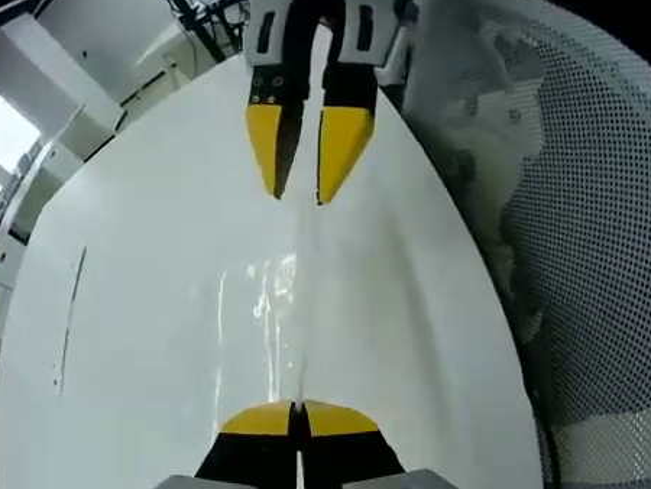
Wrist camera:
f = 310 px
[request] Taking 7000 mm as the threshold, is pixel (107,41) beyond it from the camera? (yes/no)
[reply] No
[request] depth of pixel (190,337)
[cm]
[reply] Its depth is about 27.8 cm.
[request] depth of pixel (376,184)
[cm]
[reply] That's 29.0 cm.
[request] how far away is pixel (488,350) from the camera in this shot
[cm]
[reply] Roughly 18.5 cm from the viewpoint.
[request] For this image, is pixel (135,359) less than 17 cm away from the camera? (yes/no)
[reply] No
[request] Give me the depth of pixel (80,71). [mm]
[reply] It's roughly 2590 mm from the lens.
